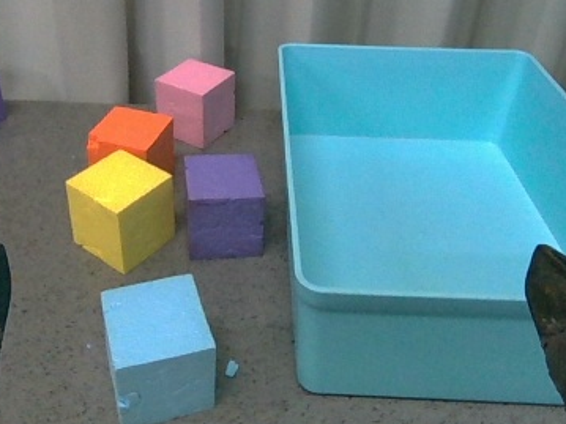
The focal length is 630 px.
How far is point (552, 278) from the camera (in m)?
0.093
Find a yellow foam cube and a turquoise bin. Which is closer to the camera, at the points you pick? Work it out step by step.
Yellow foam cube: at (120, 200), depth ≈ 45.9 cm
Turquoise bin: at (440, 161), depth ≈ 61.1 cm
Depths: 45.9 < 61.1
Closer: yellow foam cube
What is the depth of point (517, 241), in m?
0.511
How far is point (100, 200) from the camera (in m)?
0.460
